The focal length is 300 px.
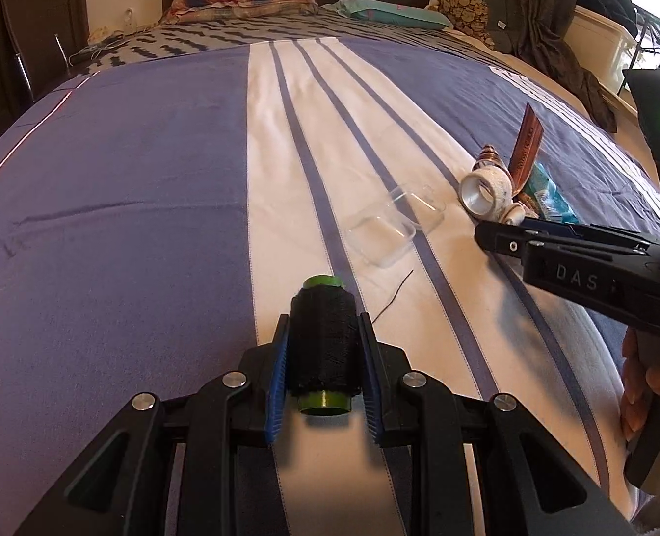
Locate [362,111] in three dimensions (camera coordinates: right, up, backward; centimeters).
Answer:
(3.5, 16.6, -29.1)

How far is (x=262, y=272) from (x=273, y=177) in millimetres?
86

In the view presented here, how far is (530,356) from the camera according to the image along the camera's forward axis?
0.436ft

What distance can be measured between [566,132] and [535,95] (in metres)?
0.252

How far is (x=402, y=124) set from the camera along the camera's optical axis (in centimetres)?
27.8

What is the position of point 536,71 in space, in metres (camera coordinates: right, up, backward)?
(0.872, 0.800, -0.839)

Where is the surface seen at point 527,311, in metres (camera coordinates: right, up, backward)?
(0.117, -0.027, -0.151)

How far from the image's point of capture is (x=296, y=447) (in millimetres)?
105

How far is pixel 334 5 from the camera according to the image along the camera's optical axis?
104.1 centimetres

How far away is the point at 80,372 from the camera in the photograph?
4.22 inches

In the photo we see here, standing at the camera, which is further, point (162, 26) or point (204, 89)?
point (162, 26)

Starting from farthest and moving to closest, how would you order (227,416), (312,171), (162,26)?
(162,26)
(312,171)
(227,416)

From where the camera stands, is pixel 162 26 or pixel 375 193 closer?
pixel 375 193

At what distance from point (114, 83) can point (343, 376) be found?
2.004 ft

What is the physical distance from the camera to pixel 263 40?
57.6 centimetres

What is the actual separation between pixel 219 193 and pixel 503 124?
36.1 centimetres

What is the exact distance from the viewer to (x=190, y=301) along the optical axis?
0.142 meters

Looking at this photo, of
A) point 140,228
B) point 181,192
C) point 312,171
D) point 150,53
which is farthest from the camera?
point 150,53

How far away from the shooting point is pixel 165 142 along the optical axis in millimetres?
235

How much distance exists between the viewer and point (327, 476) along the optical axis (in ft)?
0.322

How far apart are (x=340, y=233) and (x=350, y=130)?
5.38 inches

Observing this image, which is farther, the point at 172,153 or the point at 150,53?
the point at 150,53

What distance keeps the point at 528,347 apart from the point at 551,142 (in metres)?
0.394
